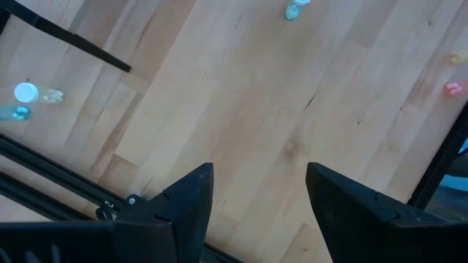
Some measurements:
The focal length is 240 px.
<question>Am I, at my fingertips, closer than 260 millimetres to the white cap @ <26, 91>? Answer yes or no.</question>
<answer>No</answer>
